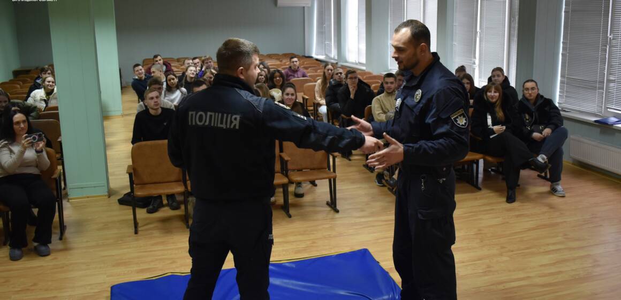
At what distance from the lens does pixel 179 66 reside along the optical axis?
15500 mm

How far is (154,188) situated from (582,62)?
5235mm

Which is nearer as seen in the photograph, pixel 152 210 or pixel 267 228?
pixel 267 228

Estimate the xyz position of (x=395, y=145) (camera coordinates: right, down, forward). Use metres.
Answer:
(0.40, -0.02, 2.69)

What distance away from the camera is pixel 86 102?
233 inches

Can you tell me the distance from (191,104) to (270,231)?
69cm

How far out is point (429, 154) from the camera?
273 centimetres

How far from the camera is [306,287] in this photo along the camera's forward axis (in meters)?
3.80

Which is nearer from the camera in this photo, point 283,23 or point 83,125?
point 83,125

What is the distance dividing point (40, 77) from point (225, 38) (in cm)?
1043

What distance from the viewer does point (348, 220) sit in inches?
208

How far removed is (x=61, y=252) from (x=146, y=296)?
4.57ft

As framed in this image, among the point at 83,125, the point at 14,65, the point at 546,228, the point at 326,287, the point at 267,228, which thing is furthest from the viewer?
the point at 14,65

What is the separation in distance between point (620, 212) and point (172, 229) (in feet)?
13.7

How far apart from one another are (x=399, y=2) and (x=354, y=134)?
10.1m

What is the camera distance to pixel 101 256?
15.1 ft

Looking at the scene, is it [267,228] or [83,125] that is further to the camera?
[83,125]

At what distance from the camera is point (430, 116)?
2.84 metres

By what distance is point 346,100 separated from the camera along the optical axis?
7641mm

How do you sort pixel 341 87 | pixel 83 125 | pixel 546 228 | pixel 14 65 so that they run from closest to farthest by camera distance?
pixel 546 228 → pixel 83 125 → pixel 341 87 → pixel 14 65

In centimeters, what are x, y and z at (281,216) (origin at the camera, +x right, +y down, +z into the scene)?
(-28, 64, 545)

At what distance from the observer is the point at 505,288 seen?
388cm

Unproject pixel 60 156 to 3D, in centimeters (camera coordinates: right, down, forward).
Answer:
(-278, 7, 630)
